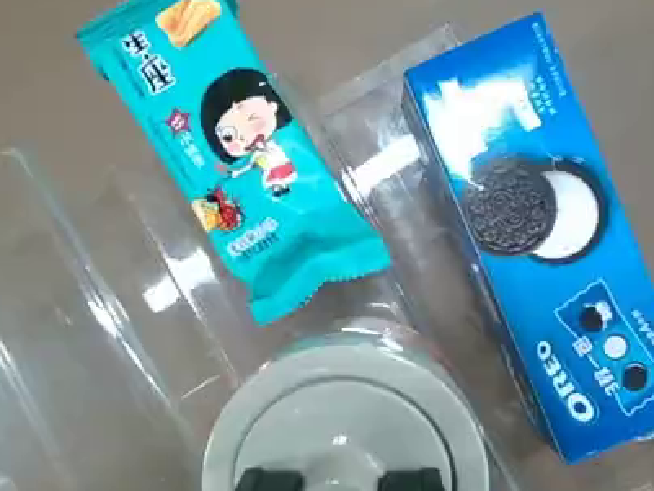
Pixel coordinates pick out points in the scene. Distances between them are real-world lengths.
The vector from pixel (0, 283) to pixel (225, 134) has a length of 20.5 centimetres.
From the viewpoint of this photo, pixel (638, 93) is 32.8 centimetres away.
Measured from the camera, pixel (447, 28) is 33.7 centimetres away.
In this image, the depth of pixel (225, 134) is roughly 21.9 centimetres.
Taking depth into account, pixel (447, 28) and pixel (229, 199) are 18.2 centimetres apart.
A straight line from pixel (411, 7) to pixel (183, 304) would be 19.8 centimetres long.
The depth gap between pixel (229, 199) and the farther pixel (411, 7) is 12.1 centimetres.
